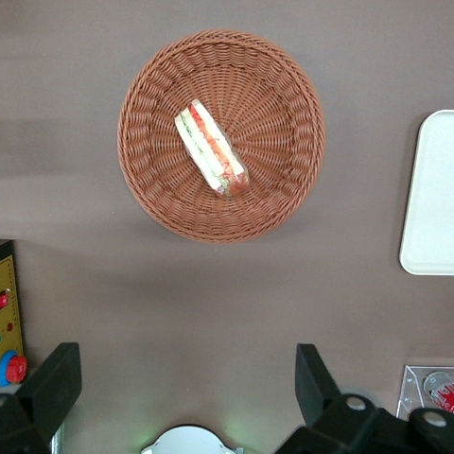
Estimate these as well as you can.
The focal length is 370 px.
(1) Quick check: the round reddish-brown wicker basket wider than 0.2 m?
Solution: Yes
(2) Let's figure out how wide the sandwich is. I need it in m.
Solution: A grasp on the sandwich requires a jaw opening of about 0.052 m.
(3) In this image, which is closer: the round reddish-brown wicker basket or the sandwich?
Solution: In this photo, of the round reddish-brown wicker basket and the sandwich, the one closer to the camera is the sandwich.
